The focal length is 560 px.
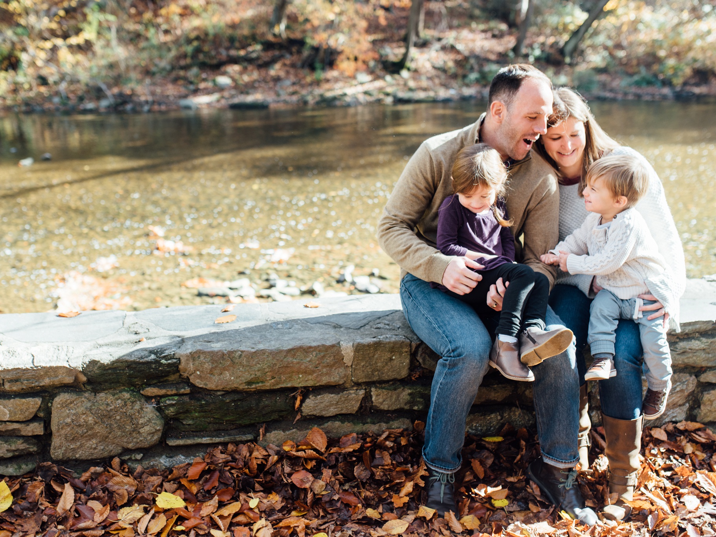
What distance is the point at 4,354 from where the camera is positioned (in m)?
2.16

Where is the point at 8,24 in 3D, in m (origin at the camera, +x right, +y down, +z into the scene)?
(-10.82, -7.53, 17.44)

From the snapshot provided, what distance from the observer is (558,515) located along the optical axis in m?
2.16

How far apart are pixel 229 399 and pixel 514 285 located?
124 centimetres

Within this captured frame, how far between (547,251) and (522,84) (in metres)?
0.76

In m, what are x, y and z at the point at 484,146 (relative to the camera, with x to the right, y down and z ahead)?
(0.53, -0.51, 2.36)

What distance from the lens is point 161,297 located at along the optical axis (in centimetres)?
410

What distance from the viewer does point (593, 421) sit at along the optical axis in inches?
103

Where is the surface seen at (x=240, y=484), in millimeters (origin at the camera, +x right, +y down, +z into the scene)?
(-471, 866, 2246)

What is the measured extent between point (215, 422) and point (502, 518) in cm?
121

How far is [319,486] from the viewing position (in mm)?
2250

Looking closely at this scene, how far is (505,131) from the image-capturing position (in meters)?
2.51

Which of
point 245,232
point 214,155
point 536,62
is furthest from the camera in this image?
point 536,62

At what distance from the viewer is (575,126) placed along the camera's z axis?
251cm

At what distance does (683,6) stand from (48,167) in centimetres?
1943

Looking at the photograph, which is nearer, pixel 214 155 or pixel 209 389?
pixel 209 389

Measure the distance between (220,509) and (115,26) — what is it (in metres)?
18.6

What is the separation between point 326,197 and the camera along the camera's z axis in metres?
6.45

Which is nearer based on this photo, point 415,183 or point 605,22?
point 415,183

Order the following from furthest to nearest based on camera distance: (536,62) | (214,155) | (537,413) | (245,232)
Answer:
(536,62)
(214,155)
(245,232)
(537,413)

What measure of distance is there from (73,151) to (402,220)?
314 inches

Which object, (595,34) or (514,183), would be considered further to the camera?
(595,34)

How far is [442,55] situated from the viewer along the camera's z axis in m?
17.1
